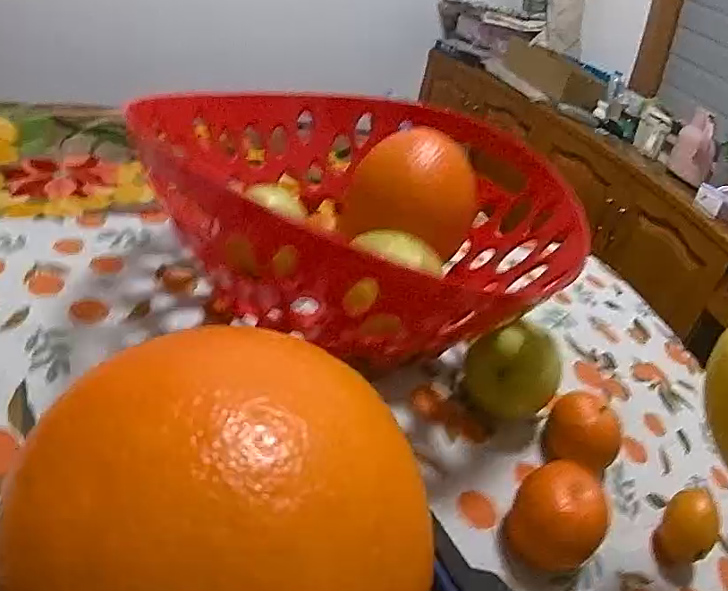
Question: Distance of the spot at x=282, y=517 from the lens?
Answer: Approx. 0.06 meters

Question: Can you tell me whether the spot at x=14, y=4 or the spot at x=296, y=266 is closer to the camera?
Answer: The spot at x=296, y=266

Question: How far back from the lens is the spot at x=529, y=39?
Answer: Approx. 2.02 meters

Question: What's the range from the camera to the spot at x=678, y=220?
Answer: Approx. 1.29 meters

